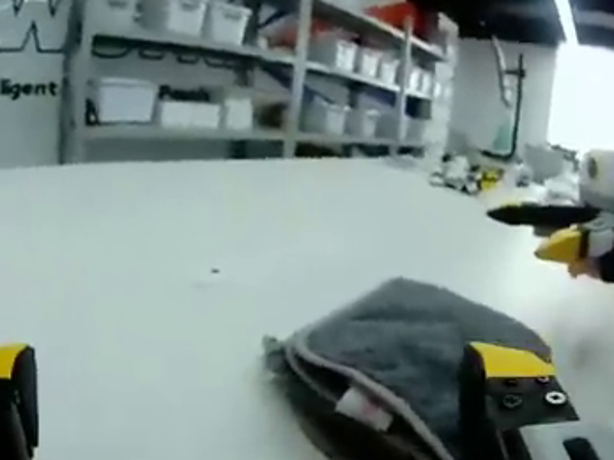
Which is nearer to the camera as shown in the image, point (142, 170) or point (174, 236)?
point (174, 236)

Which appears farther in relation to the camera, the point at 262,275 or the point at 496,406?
the point at 262,275

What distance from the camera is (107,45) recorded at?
202.1 centimetres

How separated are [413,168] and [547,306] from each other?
1100mm

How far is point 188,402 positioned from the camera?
22.7 centimetres

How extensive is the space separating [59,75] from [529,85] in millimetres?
6107

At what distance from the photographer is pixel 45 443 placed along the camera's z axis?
155 millimetres

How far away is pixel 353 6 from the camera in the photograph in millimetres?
2784

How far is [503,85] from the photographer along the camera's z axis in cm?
184.9

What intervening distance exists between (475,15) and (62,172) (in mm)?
5696

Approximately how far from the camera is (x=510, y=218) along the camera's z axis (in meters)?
0.405

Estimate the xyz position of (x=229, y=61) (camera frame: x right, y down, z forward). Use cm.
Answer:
(-60.6, -136.7, 277.7)

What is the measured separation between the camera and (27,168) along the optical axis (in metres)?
0.663

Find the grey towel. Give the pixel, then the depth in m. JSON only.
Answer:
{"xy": [407, 374], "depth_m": 0.200}

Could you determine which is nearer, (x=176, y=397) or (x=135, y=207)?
(x=176, y=397)

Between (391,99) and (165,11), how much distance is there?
3317mm

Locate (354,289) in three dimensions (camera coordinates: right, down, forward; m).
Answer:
(0.057, 0.069, 0.434)

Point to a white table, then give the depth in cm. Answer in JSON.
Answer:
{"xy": [112, 276], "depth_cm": 35.6}

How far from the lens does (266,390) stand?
0.842 feet
